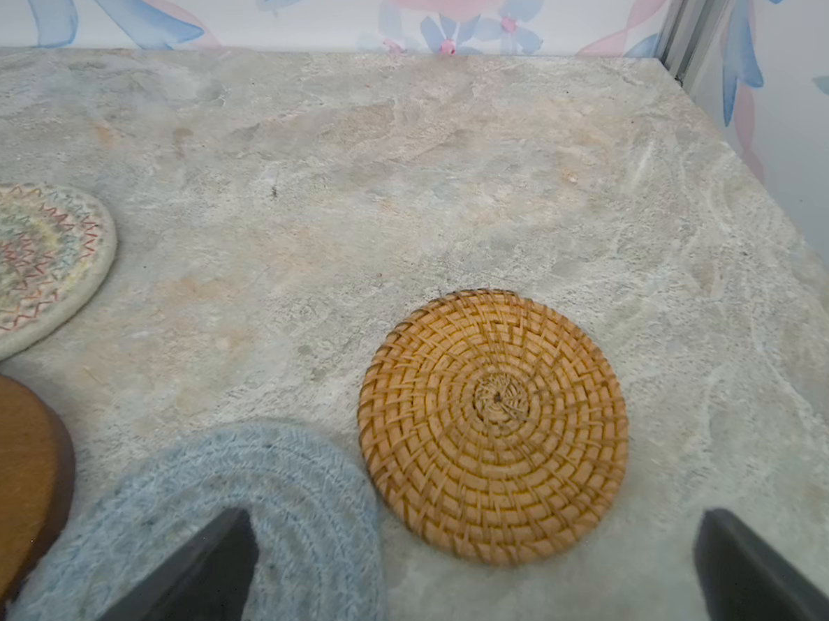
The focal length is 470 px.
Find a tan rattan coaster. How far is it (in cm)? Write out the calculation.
Position in the image: (490, 402)
Endpoints: (366, 375), (622, 479)
Size in the image = sqrt((622 - 366)^2 + (479 - 375)^2) = 276 px
True size: about 10.5 cm
Distance from the camera = focal length * true size / size in the image = 470 * 10.5 / 276 = 17.9 cm
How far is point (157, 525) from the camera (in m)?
0.151
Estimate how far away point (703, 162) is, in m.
0.320
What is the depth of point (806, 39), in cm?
33.5
